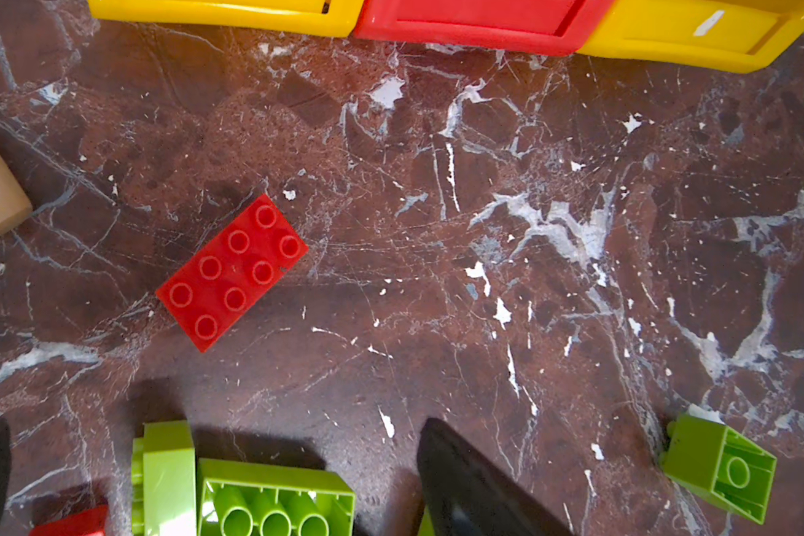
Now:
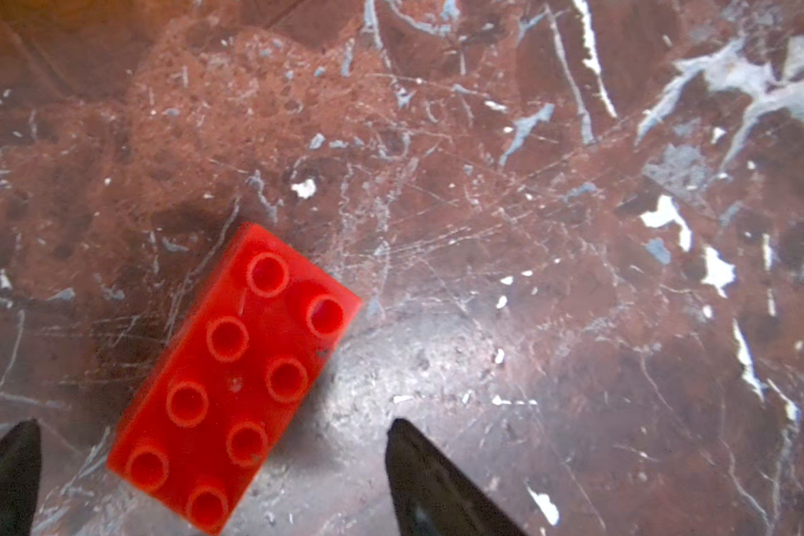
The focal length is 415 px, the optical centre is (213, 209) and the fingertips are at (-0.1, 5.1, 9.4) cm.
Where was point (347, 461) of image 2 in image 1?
[278, 357]
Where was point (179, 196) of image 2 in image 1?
[222, 176]
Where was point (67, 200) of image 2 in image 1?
[162, 158]
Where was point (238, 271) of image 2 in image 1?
[250, 212]
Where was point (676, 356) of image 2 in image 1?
[474, 355]
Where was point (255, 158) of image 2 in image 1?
[267, 170]
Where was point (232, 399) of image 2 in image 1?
[232, 274]
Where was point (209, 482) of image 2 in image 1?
[210, 313]
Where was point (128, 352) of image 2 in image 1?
[171, 251]
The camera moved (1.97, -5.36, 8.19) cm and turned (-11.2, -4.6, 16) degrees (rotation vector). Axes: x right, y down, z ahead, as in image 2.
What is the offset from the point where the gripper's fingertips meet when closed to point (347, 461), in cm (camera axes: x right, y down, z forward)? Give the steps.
Match in image 1: (278, 357)
Lens distortion: small
With the camera's turn undone = (278, 357) rotated by (11.2, 4.6, -16) degrees = (335, 246)
Shift in y = 246 - 461 = -215 px
Pixels from centre = 246 - 209 = 37 px
Depth = (focal length * move down - pixels from centre * move ahead) / shift = (415 * (-5.36) - 37 * 8.19) / (-215) = (-2224.4 - 303.03) / (-215) = -2527.43 / (-215) = 11.8 cm
Right of the camera: about 3.8 cm
Down from the camera: about 6.7 cm
Offset = (right, down, depth) - fingertips = (3.8, 6.7, 11.8) - (-0.1, 5.1, 9.4) = (3.9, 1.6, 2.4) cm
If I closed now, would that point be between the fingertips? no
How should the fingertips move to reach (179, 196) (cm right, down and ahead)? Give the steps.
Match in image 1: (222, 176)
Lens distortion: small
With the camera's turn undone = (222, 176) rotated by (11.2, 4.6, -16) degrees = (235, 87)
Shift in y = 87 - 196 = -109 px
Pixels from centre = 87 - 209 = -122 px
Depth = (focal length * move down - pixels from centre * move ahead) / shift = (415 * (-5.36) - (-122) * 8.19) / (-109) = (-2224.4 - (-999.18)) / (-109) = -1225.22 / (-109) = 11.2 cm
Right of the camera = (x - centre x) * depth / focal length = (179 - 213) * 11.2 / 415 = -0.9 cm
Down from the camera = (y - centre y) * depth / focal length = (196 - 209) * 11.2 / 415 = -0.4 cm
Offset = (right, down, depth) - fingertips = (-0.9, -0.4, 11.2) - (-0.1, 5.1, 9.4) = (-0.8, -5.5, 1.8) cm
If I closed now, would that point be between the fingertips? no
